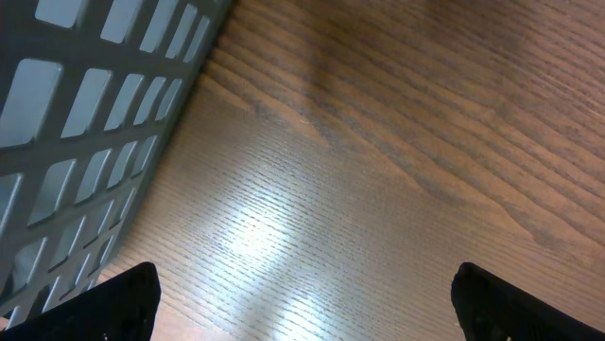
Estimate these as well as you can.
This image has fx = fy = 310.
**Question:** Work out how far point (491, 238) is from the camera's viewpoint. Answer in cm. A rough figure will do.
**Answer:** about 22 cm

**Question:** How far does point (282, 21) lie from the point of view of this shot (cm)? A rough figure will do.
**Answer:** about 21 cm

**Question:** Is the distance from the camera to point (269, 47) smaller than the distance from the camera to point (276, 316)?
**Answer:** yes

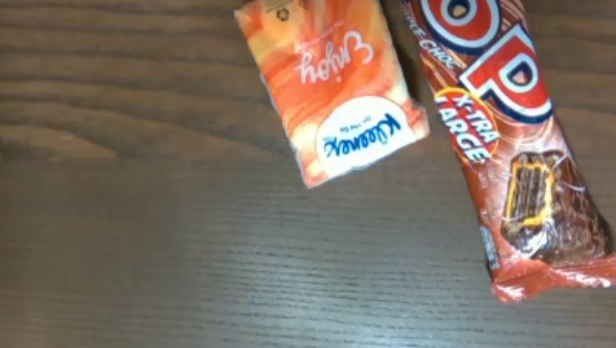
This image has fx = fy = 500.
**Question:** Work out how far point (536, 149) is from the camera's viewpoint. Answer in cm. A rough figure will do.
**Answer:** about 19 cm

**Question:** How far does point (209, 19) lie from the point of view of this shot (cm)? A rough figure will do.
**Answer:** about 22 cm

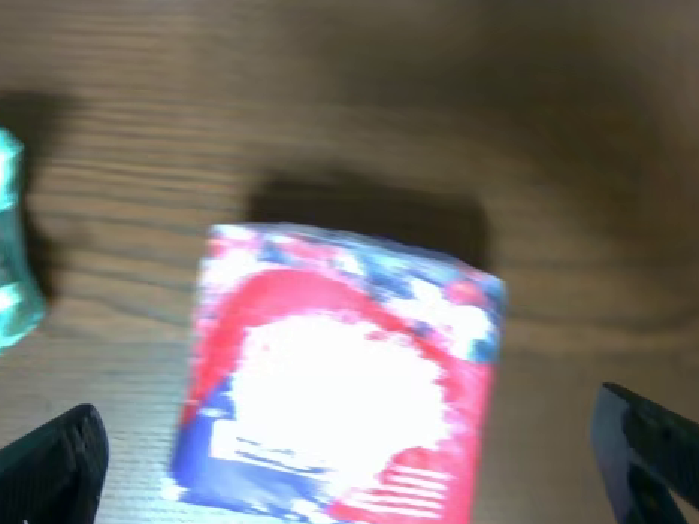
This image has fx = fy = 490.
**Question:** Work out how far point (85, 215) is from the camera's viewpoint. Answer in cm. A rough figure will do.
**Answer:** about 25 cm

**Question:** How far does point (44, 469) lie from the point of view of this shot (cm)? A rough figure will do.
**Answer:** about 7 cm

